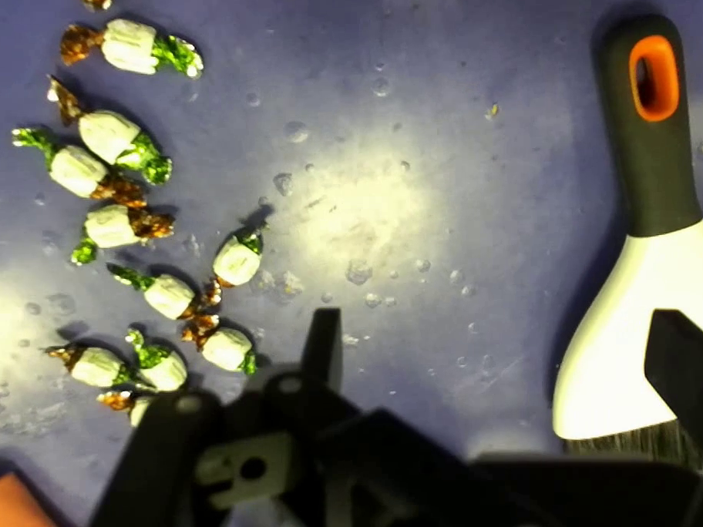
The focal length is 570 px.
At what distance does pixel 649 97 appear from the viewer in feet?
0.83

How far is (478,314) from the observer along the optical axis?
0.32 m

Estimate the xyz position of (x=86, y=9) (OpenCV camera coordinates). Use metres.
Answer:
(-0.119, -0.115, 0.264)

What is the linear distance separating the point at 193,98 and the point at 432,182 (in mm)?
125

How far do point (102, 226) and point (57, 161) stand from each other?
0.04m

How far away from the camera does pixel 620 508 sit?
8.2cm

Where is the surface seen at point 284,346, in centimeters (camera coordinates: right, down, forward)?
(-3.9, 4.8, 33.3)

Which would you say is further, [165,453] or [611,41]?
[611,41]

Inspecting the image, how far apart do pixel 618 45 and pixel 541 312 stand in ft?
0.49

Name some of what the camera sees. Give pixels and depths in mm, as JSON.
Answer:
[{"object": "hand brush", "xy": [686, 295], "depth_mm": 286}]

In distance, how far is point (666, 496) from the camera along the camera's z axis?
0.276 feet

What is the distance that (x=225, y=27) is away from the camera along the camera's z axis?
0.27m

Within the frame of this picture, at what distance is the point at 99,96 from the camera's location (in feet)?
0.92

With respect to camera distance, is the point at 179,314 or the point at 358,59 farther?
the point at 179,314

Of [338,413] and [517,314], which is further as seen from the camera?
[517,314]

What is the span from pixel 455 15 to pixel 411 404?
222mm

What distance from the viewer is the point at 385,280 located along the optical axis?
31.5cm

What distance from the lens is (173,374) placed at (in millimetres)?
331
